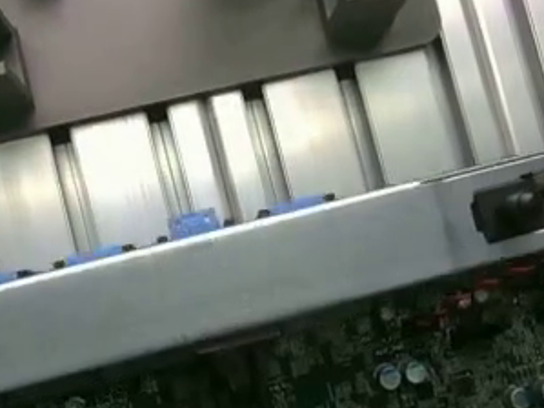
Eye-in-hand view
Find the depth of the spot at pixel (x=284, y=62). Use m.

0.299 meters or so.

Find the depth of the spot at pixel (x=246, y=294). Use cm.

I'd estimate 11.8 centimeters.

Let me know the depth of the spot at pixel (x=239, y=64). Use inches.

Looks like 11.7 inches.

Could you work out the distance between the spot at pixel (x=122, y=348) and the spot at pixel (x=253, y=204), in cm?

Around 18.0 centimeters.

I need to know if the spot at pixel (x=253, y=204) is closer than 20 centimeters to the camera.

no

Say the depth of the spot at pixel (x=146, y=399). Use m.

It's roughly 0.258 meters from the lens.

